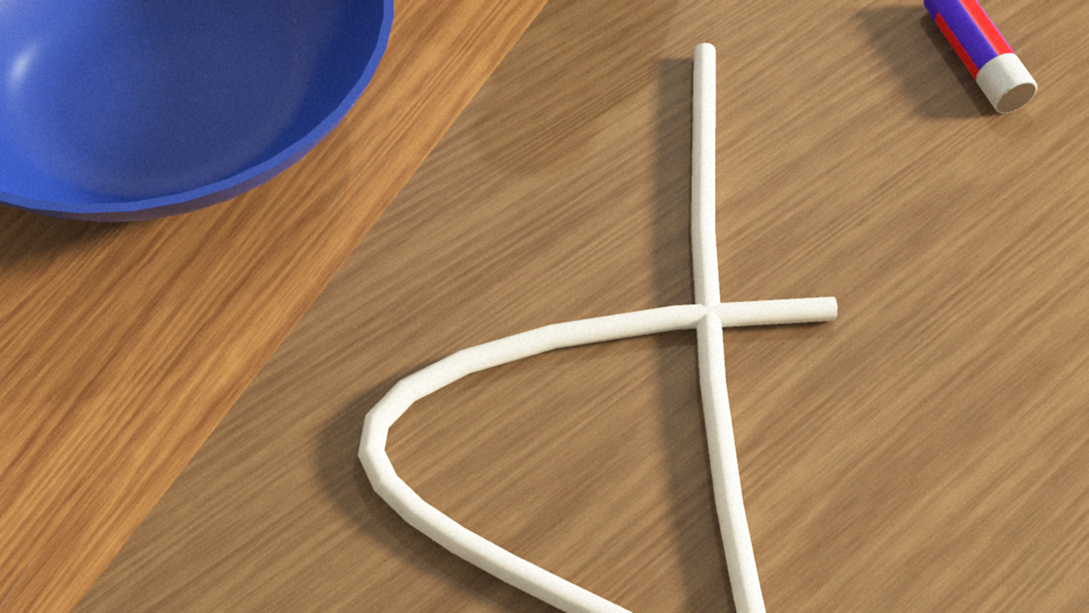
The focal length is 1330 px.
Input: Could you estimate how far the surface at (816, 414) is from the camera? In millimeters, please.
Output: Seen from the camera, the surface at (816, 414) lies at a depth of 364 mm.
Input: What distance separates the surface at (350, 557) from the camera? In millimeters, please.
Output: The distance from the camera to the surface at (350, 557) is 338 mm.
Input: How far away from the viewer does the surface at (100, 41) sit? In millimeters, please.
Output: From the lens, the surface at (100, 41) is about 432 mm away.
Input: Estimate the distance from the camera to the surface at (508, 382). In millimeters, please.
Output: The picture puts the surface at (508, 382) at a depth of 368 mm.
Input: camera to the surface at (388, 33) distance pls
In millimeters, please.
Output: From the viewpoint of this photo, the surface at (388, 33) is 387 mm away.
